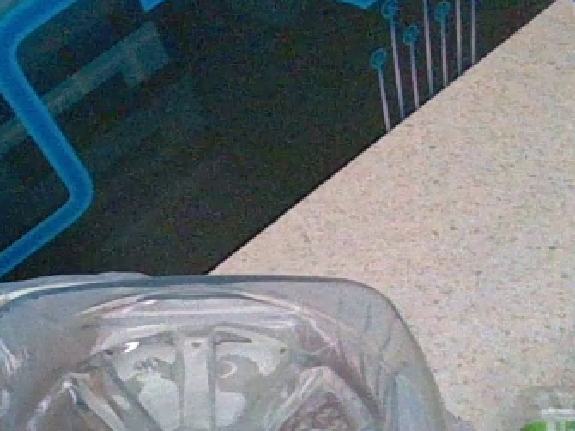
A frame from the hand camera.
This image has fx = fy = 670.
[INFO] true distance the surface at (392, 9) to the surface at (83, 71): 0.27 metres
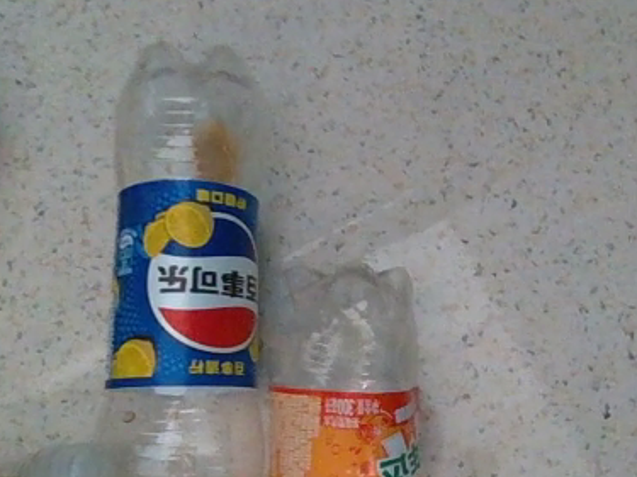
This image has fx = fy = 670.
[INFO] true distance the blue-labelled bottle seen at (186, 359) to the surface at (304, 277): 0.05 metres
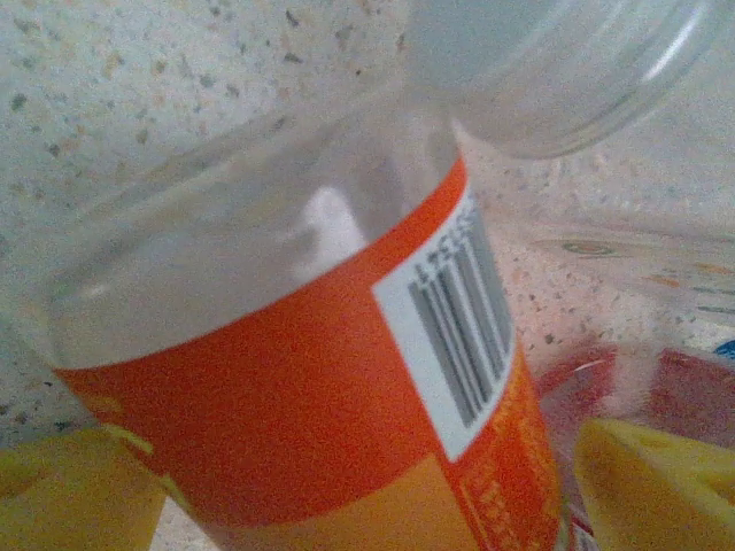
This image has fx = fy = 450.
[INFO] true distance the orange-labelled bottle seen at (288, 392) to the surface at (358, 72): 0.08 metres
